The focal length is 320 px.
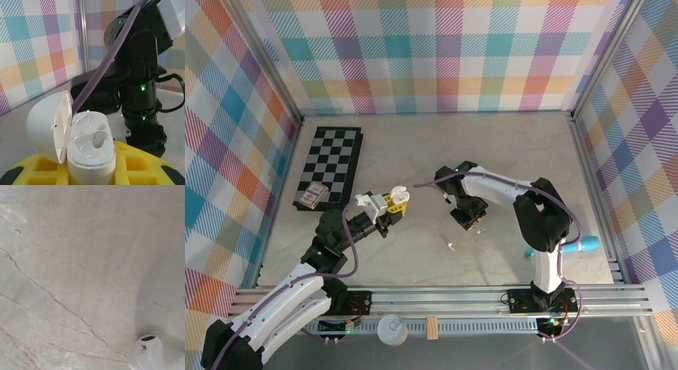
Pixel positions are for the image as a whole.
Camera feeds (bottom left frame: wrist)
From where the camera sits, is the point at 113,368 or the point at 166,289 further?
the point at 113,368

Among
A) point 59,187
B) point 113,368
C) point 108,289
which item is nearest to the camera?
point 59,187

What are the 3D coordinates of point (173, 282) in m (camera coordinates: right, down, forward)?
(0.029, 0.002, 0.114)

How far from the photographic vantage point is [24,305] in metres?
0.12

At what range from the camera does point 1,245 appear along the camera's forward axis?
0.339 feet

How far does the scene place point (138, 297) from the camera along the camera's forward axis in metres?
0.12

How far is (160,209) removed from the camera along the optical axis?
0.10 metres

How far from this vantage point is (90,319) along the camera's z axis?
0.407 ft

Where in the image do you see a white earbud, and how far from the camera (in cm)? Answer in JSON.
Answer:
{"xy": [161, 358], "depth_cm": 12.8}

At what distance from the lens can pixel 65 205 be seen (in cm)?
9.6

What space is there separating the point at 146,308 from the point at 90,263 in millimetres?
30

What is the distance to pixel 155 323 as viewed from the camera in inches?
4.98

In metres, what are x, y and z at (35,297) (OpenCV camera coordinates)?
(-0.020, 0.007, 0.117)

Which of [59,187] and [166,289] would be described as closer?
[59,187]

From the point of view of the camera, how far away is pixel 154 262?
0.11 metres

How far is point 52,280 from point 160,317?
44 mm

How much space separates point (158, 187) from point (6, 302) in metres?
0.07

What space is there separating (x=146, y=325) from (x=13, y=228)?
6.2cm
